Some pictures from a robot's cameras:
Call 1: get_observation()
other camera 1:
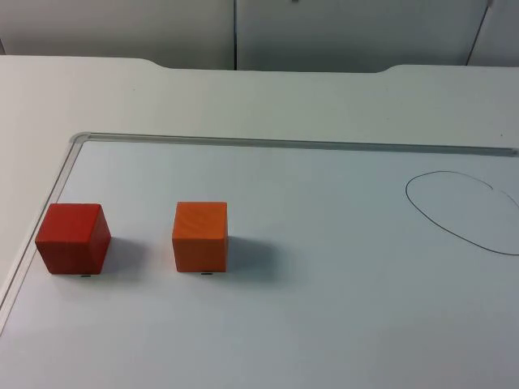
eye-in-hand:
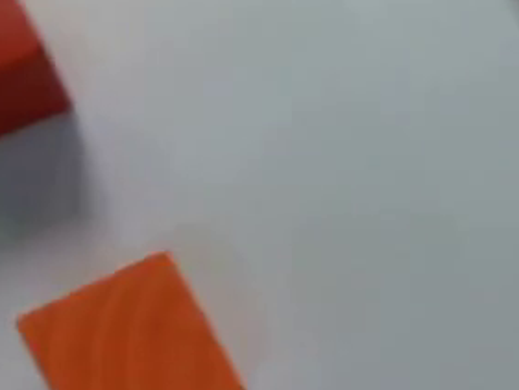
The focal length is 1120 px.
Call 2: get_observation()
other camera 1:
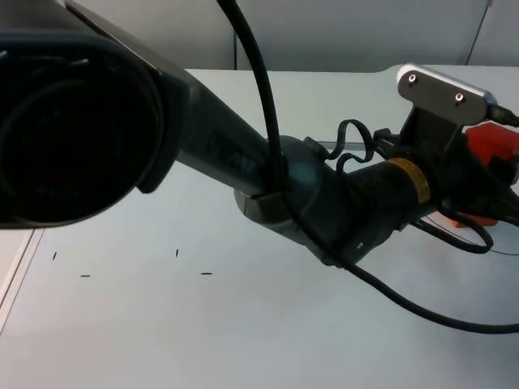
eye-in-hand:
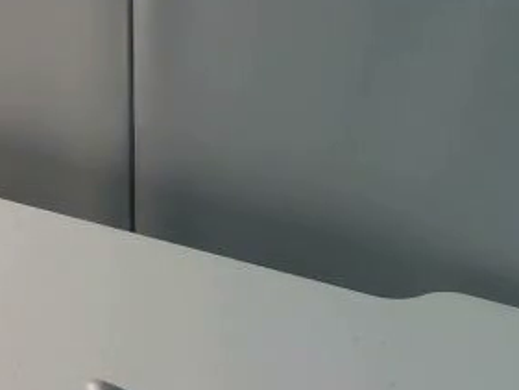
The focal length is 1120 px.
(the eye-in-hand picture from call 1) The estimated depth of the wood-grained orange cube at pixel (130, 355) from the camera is 32.1 cm.
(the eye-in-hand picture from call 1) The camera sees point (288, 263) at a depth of 39.2 cm.
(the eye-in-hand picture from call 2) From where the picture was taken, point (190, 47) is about 84.9 cm away.
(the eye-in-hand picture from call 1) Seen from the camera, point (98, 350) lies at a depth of 32.2 cm.
